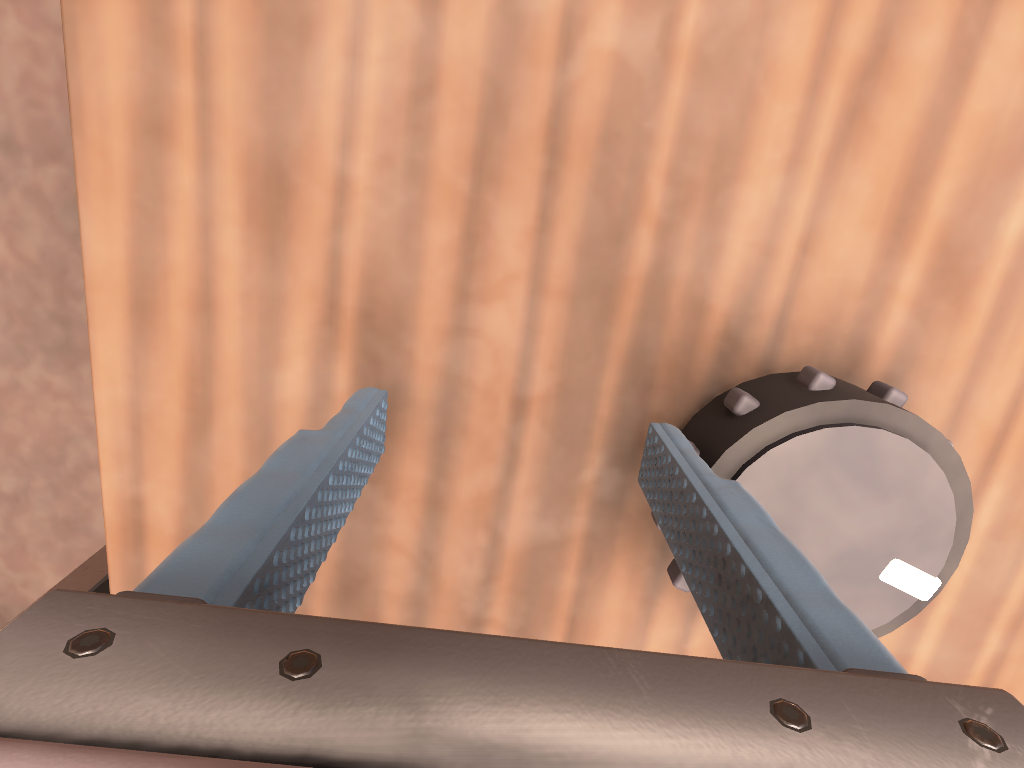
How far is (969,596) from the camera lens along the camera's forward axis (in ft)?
0.83

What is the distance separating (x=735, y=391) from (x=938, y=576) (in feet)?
0.32

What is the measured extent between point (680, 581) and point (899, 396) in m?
0.10

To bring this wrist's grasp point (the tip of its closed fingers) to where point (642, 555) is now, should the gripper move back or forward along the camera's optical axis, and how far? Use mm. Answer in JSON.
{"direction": "forward", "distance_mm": 39}

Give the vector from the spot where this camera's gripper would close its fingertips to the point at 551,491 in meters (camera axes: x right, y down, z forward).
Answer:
(0.015, 0.026, 0.030)

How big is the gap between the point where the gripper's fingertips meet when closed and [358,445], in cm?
6.4

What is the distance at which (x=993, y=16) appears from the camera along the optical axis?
0.619ft

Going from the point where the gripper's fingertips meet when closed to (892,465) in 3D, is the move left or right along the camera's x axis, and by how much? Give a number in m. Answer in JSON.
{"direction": "right", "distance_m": 0.124}

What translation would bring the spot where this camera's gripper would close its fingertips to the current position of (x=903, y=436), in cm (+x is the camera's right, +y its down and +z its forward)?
(12.7, -0.2, -2.1)

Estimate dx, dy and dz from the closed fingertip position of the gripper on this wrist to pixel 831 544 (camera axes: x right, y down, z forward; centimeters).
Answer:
(10.8, 3.6, -1.3)

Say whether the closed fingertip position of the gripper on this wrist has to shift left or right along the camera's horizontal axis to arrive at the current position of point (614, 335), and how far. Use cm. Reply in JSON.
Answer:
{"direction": "right", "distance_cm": 3.8}

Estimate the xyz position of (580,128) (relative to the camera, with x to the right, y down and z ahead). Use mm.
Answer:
(24, -89, 198)

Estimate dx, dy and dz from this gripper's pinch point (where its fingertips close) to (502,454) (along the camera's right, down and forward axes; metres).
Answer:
(-0.005, 0.010, 0.026)

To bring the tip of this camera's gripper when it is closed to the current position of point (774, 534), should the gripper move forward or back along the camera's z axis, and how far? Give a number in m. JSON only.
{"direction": "back", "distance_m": 0.073}

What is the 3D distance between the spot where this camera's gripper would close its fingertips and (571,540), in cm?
6.5

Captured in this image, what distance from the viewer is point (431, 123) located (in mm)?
198

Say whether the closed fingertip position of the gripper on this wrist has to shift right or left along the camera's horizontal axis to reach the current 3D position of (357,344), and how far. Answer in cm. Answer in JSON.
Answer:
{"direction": "left", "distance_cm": 6.1}

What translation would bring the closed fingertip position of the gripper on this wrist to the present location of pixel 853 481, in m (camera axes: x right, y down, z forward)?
(0.112, 0.013, -0.019)

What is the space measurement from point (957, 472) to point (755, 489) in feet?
0.23

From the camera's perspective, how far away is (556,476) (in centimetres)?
23.6
